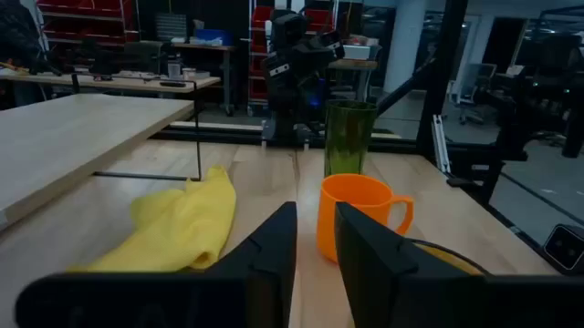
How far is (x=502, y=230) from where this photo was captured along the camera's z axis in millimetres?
456

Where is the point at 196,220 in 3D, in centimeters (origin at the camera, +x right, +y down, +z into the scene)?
(-12.6, 6.9, 38.3)

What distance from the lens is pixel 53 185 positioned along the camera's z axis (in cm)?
20.7

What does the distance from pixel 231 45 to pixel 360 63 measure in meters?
2.064

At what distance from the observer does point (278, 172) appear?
0.613 metres

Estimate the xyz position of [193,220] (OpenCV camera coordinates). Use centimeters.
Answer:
(-12.9, 6.9, 38.1)

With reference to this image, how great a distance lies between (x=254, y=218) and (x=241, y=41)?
3817mm

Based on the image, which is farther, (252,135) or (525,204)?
(525,204)

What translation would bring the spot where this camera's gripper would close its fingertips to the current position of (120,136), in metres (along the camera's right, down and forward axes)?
(-0.191, -0.051, 0.198)

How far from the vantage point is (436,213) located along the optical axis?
0.495 meters

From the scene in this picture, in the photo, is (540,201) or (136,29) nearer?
(540,201)

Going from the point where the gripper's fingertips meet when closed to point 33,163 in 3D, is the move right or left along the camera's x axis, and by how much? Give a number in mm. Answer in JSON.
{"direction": "left", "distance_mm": 219}

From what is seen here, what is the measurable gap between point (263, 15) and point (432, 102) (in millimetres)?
3446

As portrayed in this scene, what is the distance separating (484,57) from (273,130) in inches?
194.21

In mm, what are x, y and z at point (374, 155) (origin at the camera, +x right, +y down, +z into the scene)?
(204, -29, 750)

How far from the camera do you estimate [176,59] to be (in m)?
2.154

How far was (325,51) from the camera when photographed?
1.732ft

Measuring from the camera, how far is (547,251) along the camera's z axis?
1.271 feet

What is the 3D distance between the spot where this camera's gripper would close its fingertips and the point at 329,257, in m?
0.275

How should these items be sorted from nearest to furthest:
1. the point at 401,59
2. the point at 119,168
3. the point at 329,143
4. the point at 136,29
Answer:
1. the point at 329,143
2. the point at 119,168
3. the point at 136,29
4. the point at 401,59

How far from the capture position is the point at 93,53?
2.163 metres

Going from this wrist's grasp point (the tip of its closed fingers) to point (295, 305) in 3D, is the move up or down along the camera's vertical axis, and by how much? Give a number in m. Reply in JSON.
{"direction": "down", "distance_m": 0.123}

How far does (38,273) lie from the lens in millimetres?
321

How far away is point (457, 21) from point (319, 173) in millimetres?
472

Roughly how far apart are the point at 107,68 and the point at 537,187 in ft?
12.865

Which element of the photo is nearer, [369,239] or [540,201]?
[369,239]

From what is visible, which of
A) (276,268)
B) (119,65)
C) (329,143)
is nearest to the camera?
(276,268)
